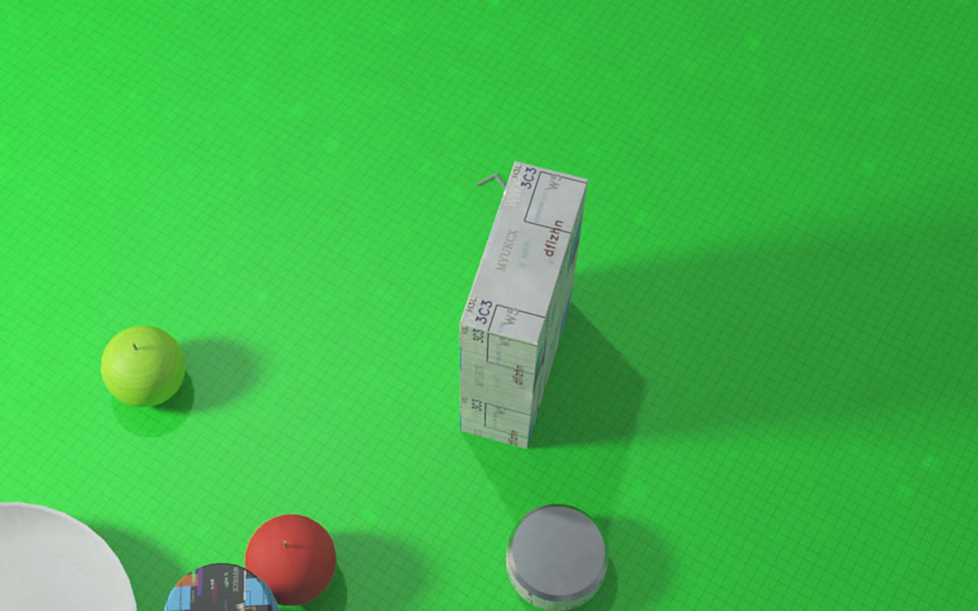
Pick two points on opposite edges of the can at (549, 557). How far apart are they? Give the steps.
Actual size ≈ 8.4 cm
Edges: (506, 557), (608, 557)
Apparent size = 608 - 506 = 102 px
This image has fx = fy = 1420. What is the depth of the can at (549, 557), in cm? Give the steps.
Depth = focal length × actual size / apparent size = 1420 × 8.4 / 102 = 116.9 cm
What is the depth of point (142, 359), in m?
1.219
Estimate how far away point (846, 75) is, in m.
1.460
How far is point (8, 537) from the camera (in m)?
1.193
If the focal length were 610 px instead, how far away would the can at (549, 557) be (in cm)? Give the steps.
Depth = focal length × actual size / apparent size = 610 × 8.4 / 102 = 50.2 cm
